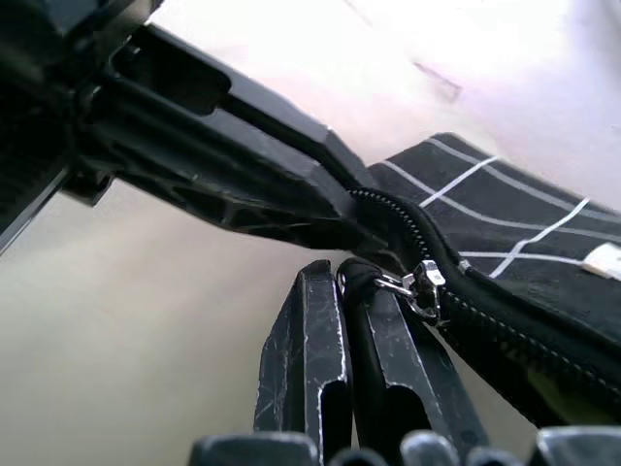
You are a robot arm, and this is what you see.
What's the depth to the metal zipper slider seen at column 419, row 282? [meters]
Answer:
0.072 m
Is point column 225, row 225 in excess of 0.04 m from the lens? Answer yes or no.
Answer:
yes
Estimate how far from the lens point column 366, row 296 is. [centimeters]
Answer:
7.4 cm
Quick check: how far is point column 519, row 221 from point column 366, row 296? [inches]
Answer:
2.9 in
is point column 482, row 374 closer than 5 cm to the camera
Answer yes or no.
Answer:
no
